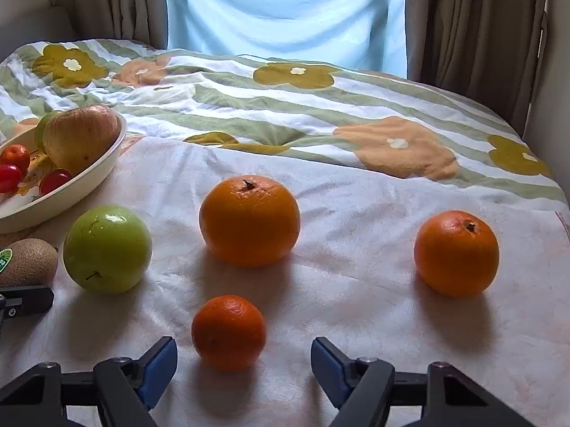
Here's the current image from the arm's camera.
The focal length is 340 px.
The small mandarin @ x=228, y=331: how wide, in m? 0.035 m
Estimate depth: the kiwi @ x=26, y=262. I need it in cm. 18.2 cm
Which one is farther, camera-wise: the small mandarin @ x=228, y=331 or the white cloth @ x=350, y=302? The white cloth
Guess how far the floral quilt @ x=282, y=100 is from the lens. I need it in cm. 80.5 cm
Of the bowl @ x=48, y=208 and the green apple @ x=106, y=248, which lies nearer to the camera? The green apple
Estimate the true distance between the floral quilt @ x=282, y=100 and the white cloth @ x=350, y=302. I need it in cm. 76.9 cm
